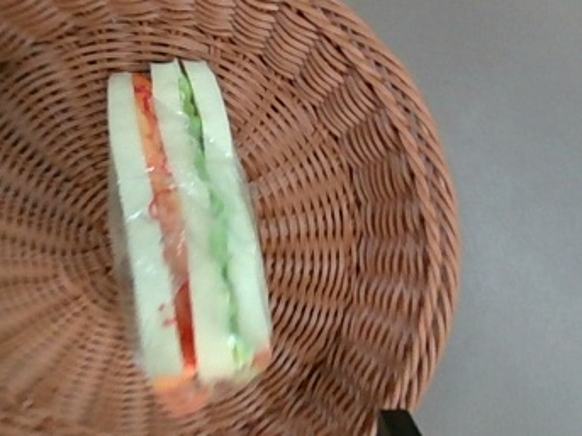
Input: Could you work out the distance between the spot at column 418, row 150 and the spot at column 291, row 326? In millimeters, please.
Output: 114 millimeters or so.
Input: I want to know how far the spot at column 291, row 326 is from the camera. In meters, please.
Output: I'd say 0.339 meters.
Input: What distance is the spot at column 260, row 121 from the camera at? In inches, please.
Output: Close to 12.6 inches.
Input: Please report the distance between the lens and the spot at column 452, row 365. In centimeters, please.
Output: It's about 37.2 centimeters away.
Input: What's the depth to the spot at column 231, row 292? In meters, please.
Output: The camera is 0.229 meters from the spot at column 231, row 292.
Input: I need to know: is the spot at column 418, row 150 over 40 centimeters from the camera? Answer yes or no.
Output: no
